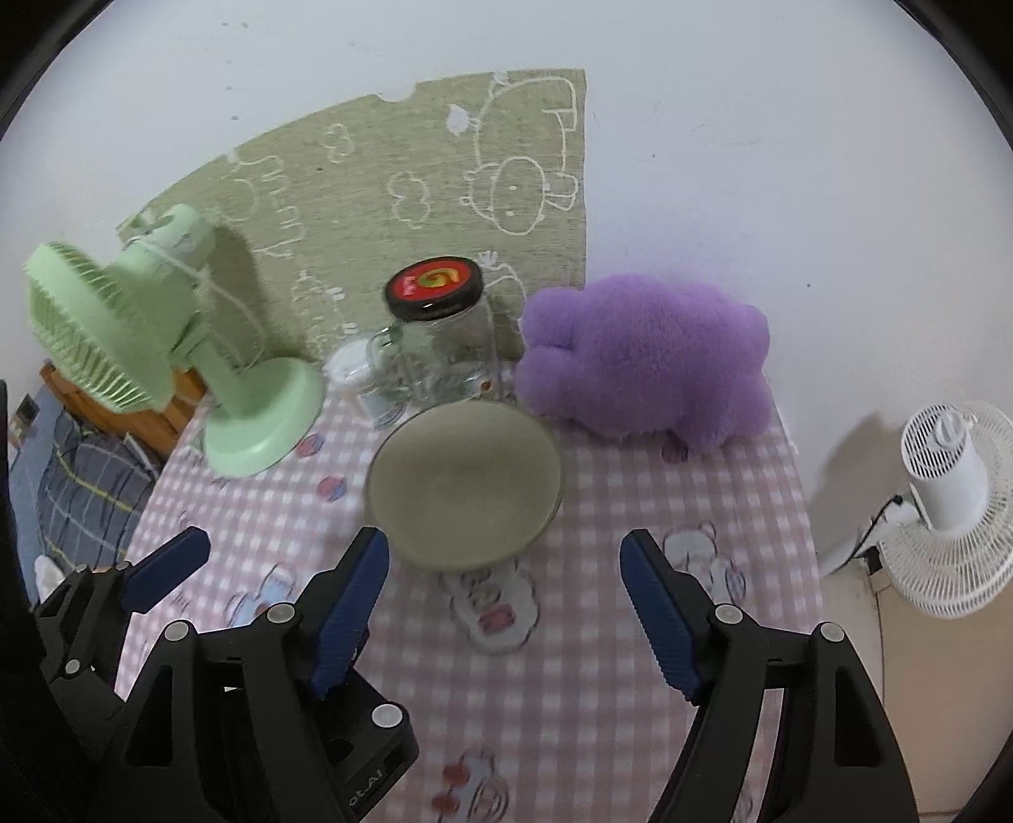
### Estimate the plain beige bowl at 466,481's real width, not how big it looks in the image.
approximately 12.7 cm

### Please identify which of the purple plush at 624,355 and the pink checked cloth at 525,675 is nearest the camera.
the pink checked cloth

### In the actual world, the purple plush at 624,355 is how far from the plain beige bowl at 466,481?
approximately 15.1 cm

